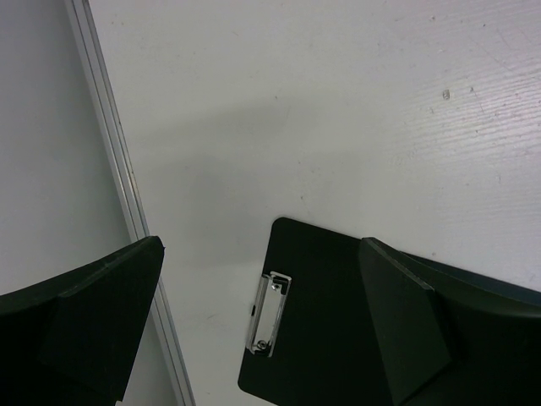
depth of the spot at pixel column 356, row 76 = 0.267 metres
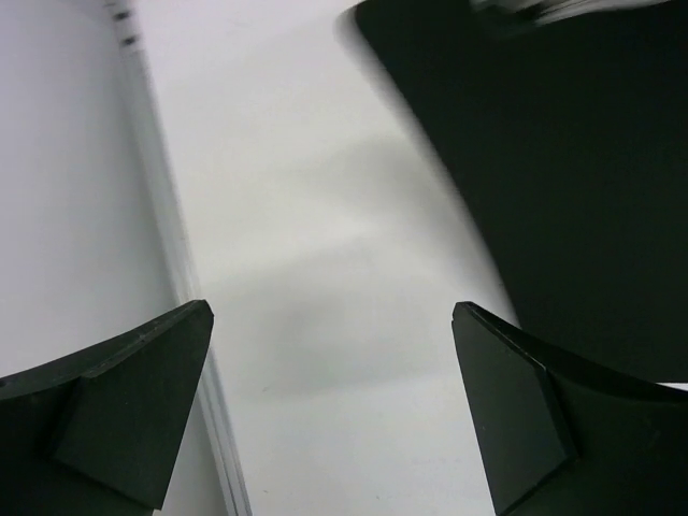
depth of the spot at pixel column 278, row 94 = 0.386 metres
